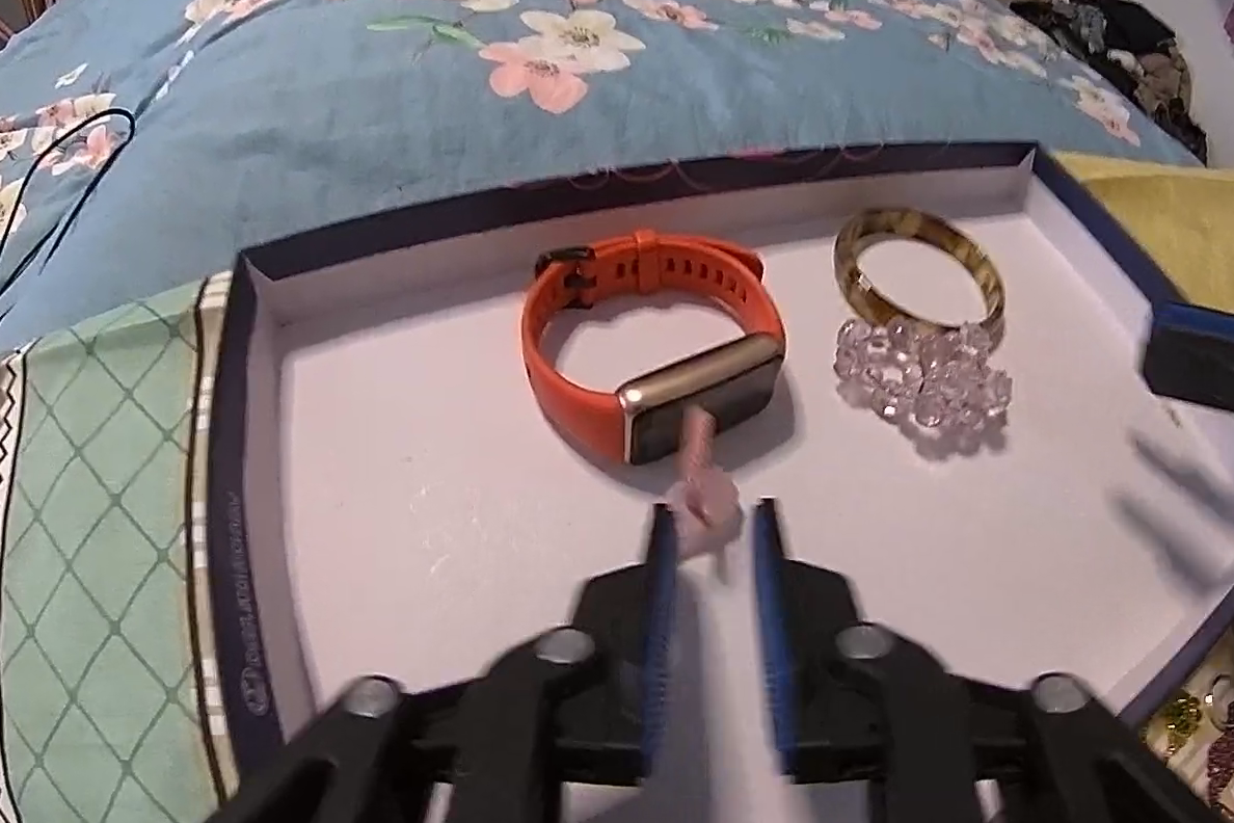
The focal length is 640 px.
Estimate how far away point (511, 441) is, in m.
0.151
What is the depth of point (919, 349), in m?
0.176
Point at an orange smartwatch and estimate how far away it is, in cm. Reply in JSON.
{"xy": [634, 425], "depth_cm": 13.7}
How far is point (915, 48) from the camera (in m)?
0.585
